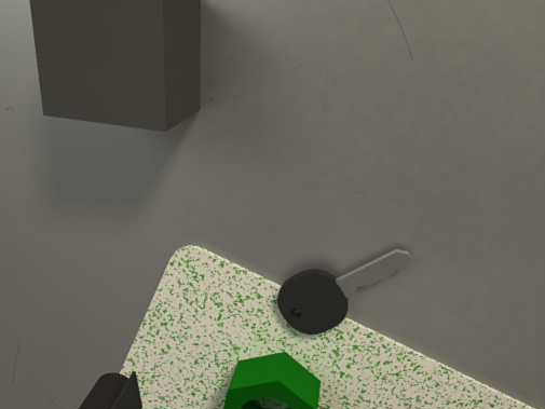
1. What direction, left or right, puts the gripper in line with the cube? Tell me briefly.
My answer: left.
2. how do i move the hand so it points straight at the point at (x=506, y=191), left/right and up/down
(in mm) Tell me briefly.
Jog 49 millimetres right and 34 millimetres up.
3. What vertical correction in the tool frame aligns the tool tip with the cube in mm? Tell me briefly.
You need 75 millimetres up.
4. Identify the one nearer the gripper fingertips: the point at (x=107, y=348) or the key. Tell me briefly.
The key.
